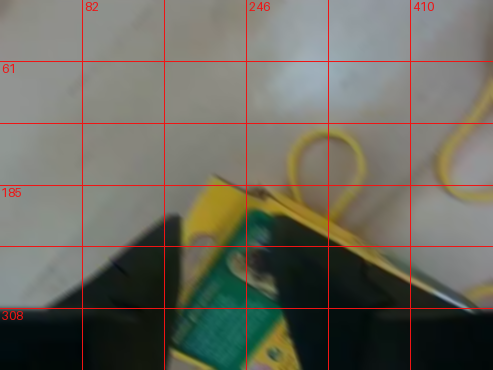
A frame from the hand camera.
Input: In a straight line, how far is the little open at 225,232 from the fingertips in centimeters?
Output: 0.9
